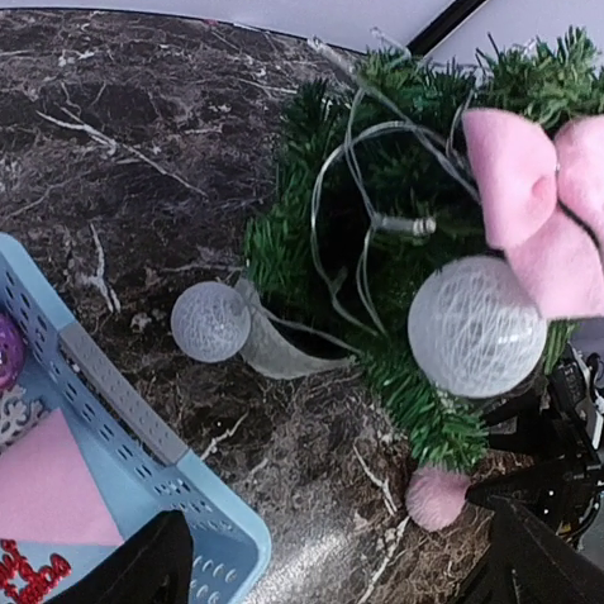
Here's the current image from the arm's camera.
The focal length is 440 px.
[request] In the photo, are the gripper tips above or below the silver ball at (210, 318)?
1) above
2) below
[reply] 2
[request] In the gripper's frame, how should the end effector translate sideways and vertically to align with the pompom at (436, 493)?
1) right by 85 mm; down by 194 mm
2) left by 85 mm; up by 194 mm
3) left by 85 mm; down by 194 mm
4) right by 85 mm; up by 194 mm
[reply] 1
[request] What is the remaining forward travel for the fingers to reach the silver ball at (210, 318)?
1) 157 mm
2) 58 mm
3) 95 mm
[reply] 1
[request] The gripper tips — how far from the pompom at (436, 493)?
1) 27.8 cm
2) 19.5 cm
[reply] 1
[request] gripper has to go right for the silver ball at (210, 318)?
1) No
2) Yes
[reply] 1
